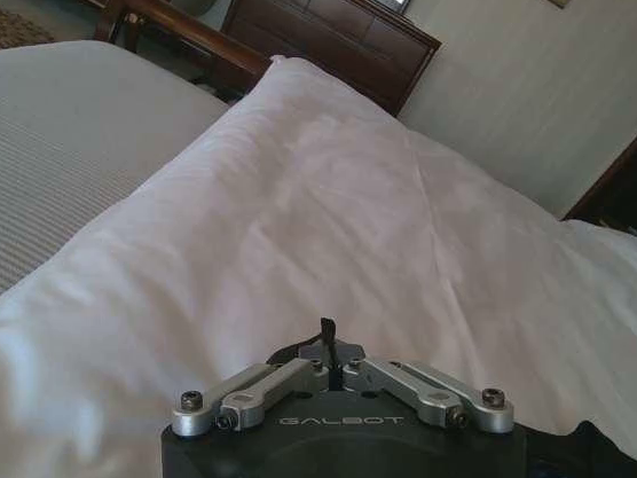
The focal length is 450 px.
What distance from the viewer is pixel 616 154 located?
10.451 feet

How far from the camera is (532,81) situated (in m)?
3.036

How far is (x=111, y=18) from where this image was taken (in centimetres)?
120.8

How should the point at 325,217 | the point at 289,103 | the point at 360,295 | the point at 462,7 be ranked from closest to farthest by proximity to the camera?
the point at 360,295 < the point at 325,217 < the point at 289,103 < the point at 462,7

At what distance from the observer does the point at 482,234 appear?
71.9 centimetres

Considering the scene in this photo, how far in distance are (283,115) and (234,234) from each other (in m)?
0.450

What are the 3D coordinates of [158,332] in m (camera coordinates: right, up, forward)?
(-0.090, -0.053, 0.251)

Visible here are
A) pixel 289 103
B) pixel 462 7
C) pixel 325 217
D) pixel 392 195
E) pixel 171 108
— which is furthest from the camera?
pixel 462 7

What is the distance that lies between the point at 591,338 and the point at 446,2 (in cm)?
283.4

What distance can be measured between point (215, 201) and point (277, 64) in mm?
959

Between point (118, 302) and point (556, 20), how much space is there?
336.4cm

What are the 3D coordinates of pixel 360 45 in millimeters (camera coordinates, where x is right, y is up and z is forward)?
(236, 1095, 2584)

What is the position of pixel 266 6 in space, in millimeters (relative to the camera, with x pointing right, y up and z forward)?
(-291, 1294, 2525)

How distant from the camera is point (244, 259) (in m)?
0.350

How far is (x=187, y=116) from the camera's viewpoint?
1.025 meters

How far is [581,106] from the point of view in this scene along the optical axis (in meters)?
3.073

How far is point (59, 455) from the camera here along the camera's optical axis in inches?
6.88

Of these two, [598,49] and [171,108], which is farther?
[598,49]

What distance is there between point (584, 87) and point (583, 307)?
2.916 m

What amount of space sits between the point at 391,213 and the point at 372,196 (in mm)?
40

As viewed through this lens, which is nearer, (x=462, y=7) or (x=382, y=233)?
(x=382, y=233)

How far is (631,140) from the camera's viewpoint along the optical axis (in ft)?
10.295

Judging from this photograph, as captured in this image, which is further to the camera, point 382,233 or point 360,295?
point 382,233
